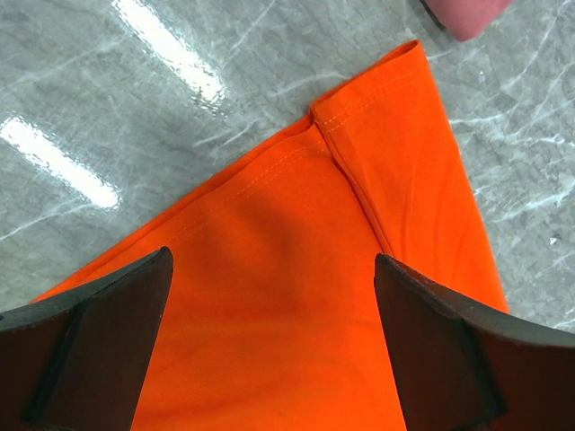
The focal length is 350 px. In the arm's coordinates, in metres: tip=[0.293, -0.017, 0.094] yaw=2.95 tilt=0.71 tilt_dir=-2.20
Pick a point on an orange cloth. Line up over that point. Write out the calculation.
Orange cloth: pixel (270, 343)
Where the gripper would land: (235, 215)
Gap right in the image ≈ 0.024 m
Gap up in the image ≈ -0.100 m
Image right, in the arm's axes = (cos(yaw), sin(yaw)) = (cos(2.95), sin(2.95)) = (-0.982, 0.190)
Image up, in the arm's axes = (-sin(yaw), cos(yaw)) = (-0.190, -0.982)
Move = gap right × image right + gap up × image up = 0.024 × (-0.982, 0.190) + (-0.100) × (-0.190, -0.982) = (-0.005, 0.103) m
Goal = tip + move = (0.293, -0.017) + (-0.005, 0.103) = (0.288, 0.086) m
Distance to move = √((-0.005)² + 0.103²) = 0.103 m
Lined up to begin with (within 0.02 m)? 0.103 ≥ 0.02, so no
